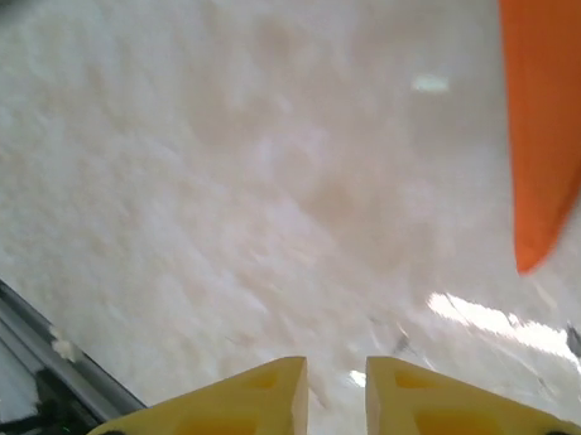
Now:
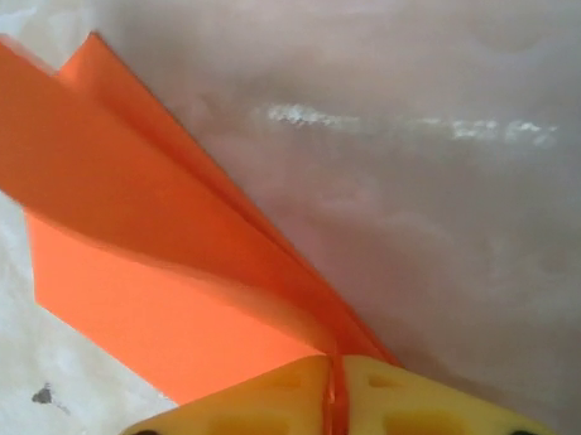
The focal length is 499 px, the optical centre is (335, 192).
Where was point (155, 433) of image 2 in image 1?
on the gripper
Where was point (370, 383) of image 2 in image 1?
on the gripper
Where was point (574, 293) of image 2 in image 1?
out of view
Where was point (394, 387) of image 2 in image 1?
on the gripper
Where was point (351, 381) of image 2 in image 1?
on the gripper
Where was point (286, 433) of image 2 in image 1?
on the gripper
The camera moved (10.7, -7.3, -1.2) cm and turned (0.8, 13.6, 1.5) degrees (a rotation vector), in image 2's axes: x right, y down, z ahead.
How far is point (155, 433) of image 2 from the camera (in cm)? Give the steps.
In image 1: it moves with the camera, so can't triangulate
Depth by eye ≈ 6.4 cm
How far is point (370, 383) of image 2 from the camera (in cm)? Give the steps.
In image 1: it moves with the camera, so can't triangulate
Depth by eye ≈ 7.8 cm
